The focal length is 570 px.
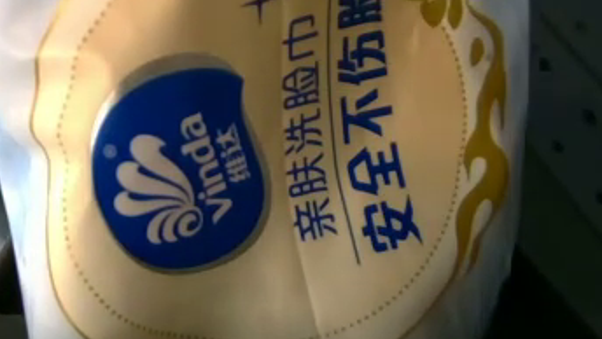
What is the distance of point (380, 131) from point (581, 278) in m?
0.210

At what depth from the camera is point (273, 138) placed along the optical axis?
6.5 centimetres

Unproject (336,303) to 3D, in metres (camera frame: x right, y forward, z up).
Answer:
(0.004, 0.071, -0.016)

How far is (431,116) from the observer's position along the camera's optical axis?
7.1cm

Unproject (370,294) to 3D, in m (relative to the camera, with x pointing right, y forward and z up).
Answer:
(0.008, 0.072, -0.015)

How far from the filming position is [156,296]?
64 millimetres

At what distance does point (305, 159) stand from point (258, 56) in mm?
13

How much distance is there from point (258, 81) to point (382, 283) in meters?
0.028

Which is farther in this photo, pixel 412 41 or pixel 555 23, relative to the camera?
pixel 555 23

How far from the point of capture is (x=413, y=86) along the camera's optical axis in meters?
0.070

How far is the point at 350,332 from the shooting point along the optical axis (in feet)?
0.238

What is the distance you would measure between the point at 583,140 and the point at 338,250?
0.196 metres

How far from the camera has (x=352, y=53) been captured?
0.222 feet

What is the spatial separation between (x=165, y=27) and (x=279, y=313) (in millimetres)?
36

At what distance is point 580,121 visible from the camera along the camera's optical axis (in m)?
0.236

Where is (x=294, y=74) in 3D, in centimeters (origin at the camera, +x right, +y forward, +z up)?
(-0.1, 6.5, 1.1)

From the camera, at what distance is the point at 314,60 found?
0.066 m

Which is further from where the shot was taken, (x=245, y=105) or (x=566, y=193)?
(x=566, y=193)

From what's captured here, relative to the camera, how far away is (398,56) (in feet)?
0.228

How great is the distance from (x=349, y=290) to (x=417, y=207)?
0.042 ft
